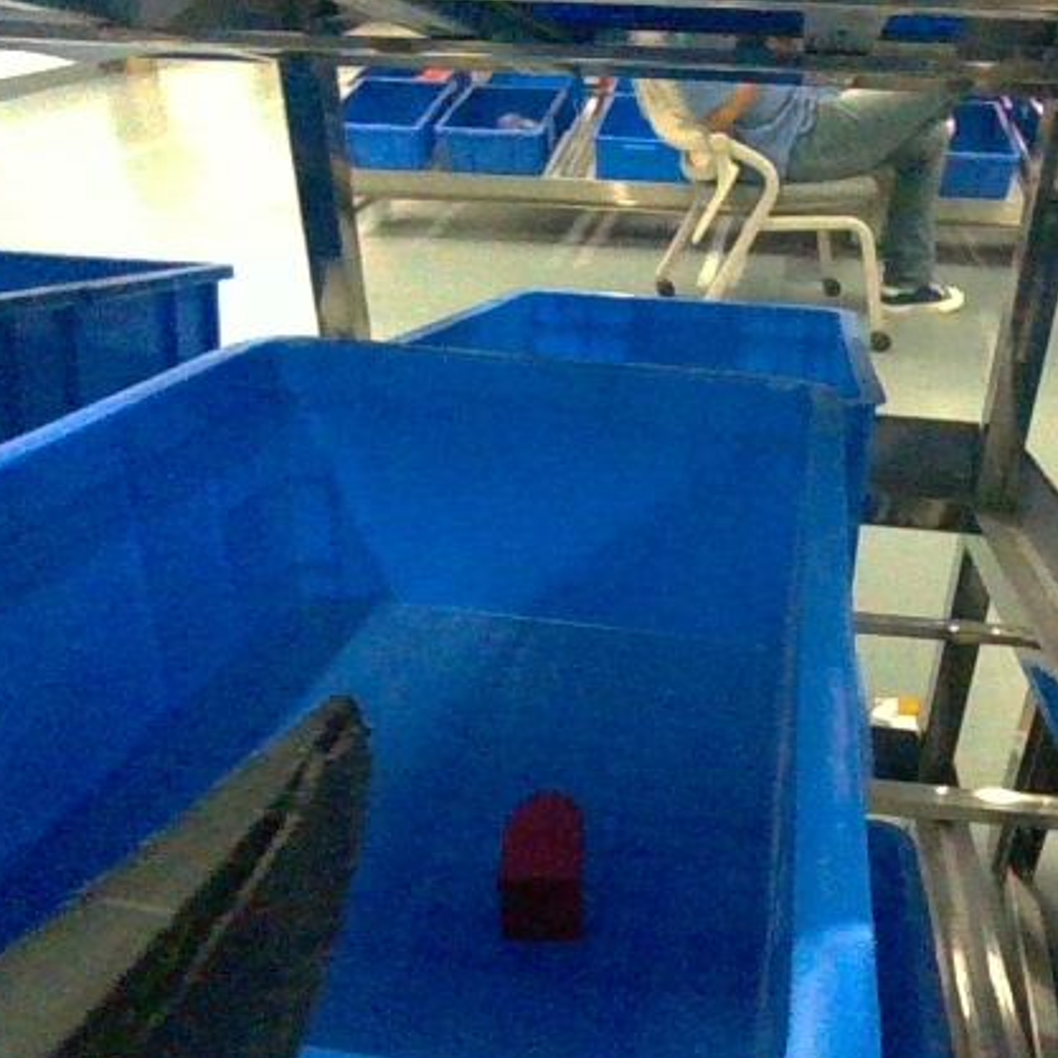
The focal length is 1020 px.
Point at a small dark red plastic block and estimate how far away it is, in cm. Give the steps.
Position in the image: (544, 853)
Opposite edges: (542, 792), (542, 940)
Span in pixels = 940 - 792 = 148 px
Real span ~ 5.4 cm
Distance = focal length * real span / span in pixels = 1020 * 5.4 / 148 = 37.2 cm
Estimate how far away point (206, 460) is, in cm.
50.8
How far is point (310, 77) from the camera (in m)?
0.90
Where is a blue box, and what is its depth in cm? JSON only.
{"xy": [239, 496], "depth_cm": 54.1}
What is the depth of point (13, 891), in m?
0.39
